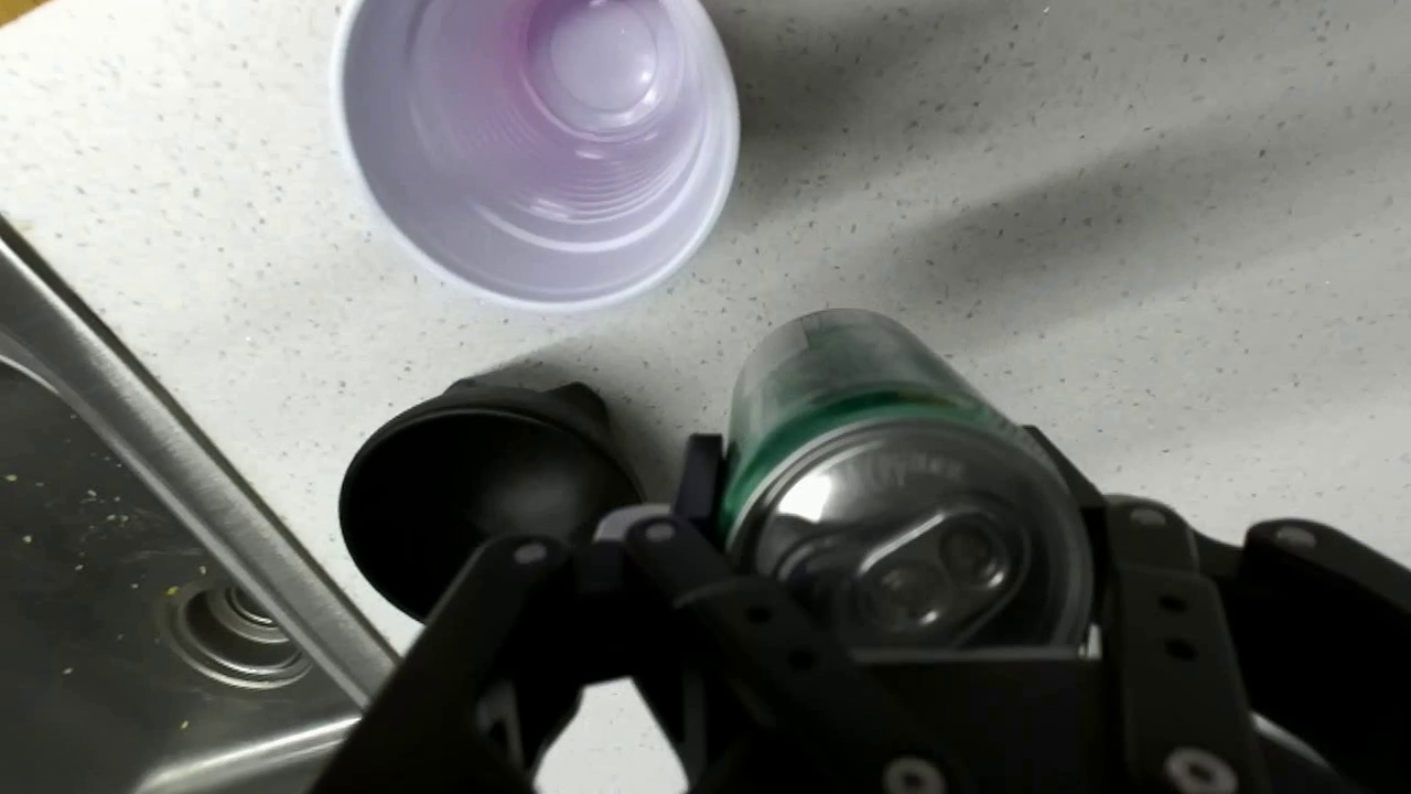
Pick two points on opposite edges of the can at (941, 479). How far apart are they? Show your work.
Real size ≈ 5.0 cm
Endpoints: (726, 479), (1061, 479)
Apparent size = 1061 − 726 = 335 px
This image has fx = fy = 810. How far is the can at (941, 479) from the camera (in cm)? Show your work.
Distance = focal length × real size ÷ apparent size = 810 × 5.0 ÷ 335 = 12.1 cm
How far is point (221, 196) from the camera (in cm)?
31.3
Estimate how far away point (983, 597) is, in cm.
12.2
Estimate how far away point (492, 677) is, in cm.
9.3
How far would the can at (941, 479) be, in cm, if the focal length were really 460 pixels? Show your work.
Distance = focal length × real size ÷ apparent size = 460 × 5.0 ÷ 335 = 6.9 cm
